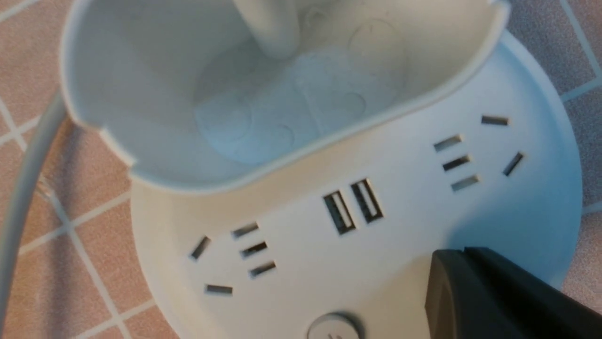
- Quick one: depth of the point at [347, 172]? Use inches. Round it. Answer in JSON.
- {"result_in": 4}
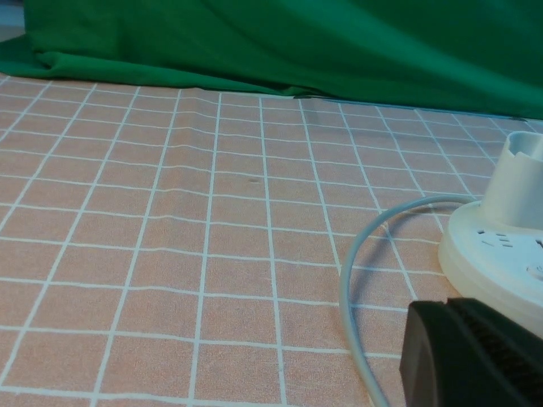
- Quick one: depth of the point at [93, 288]? Use inches. Round it. Answer in JSON.
- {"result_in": 13}
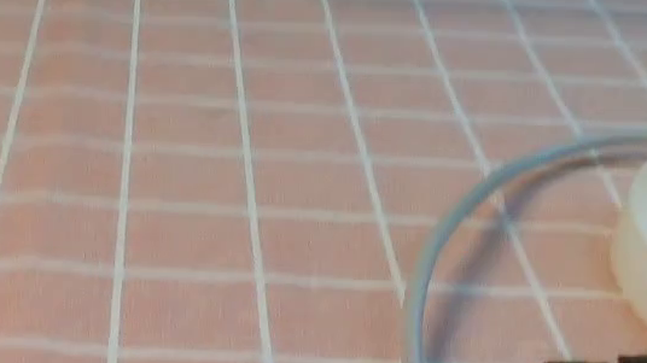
- Quick one: depth of the point at [110, 206]? Use inches. Round it. Answer in JSON.
- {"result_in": 15}
